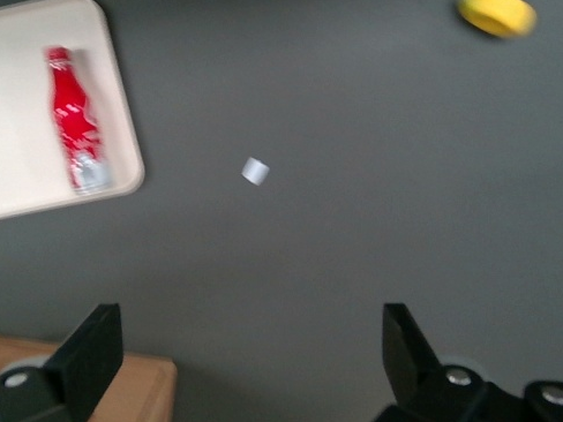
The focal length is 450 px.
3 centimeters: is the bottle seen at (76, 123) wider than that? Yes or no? Yes
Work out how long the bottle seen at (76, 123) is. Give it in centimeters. Roughly 19.7 centimeters
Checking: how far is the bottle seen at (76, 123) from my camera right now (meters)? Roughly 0.571 meters
